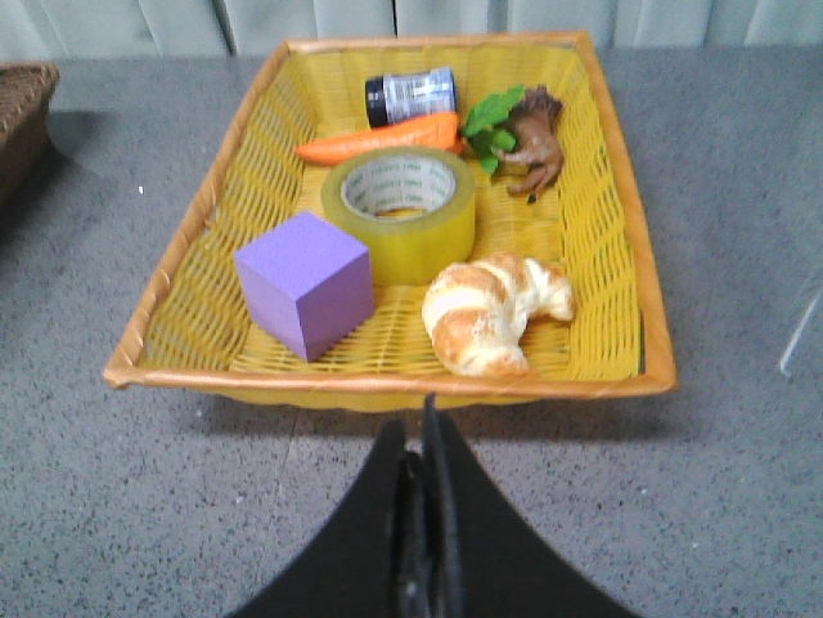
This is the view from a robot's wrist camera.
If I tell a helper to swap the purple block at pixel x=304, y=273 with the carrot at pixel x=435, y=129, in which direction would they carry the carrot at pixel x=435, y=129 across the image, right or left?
Left
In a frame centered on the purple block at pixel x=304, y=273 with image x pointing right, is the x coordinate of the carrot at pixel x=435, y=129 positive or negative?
Positive
